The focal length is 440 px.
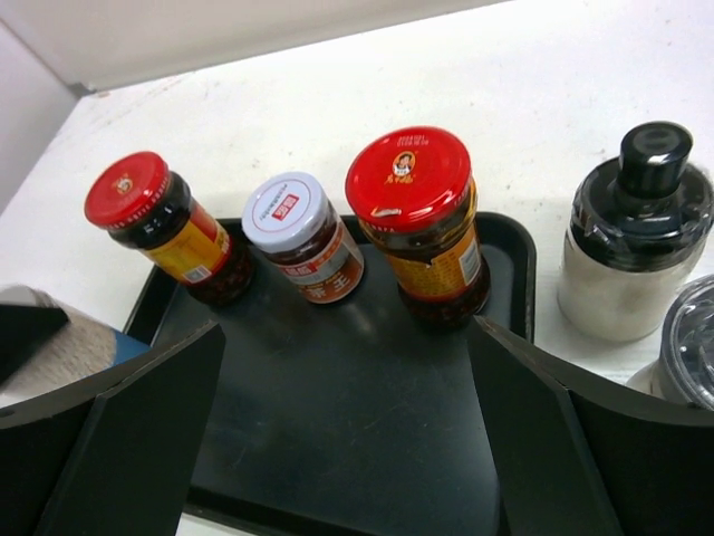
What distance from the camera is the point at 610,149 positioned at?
0.349 m

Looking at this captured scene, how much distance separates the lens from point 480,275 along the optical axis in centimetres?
28.8

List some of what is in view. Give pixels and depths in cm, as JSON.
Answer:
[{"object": "black-capped bottle", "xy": [640, 223], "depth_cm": 19.4}, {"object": "grey round lid", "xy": [692, 346], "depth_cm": 14.9}]

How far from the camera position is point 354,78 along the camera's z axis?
1.663ft

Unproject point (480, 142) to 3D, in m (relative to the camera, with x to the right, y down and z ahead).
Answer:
(0.110, -0.118, 0.398)

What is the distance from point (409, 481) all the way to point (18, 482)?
9.89 inches

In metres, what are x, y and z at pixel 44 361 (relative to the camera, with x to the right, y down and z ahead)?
(-0.176, 0.050, 0.242)

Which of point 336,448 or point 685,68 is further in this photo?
point 685,68

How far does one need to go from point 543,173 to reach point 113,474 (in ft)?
1.182

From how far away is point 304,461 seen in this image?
304mm

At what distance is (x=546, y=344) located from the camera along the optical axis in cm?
29.1

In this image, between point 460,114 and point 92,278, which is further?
point 92,278

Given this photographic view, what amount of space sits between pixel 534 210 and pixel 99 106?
27.06 inches

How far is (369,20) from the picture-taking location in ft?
1.821

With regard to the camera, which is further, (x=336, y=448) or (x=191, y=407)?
(x=336, y=448)

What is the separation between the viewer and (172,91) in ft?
2.092

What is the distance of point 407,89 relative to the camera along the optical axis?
0.466 metres

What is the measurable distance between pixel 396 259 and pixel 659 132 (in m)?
0.134
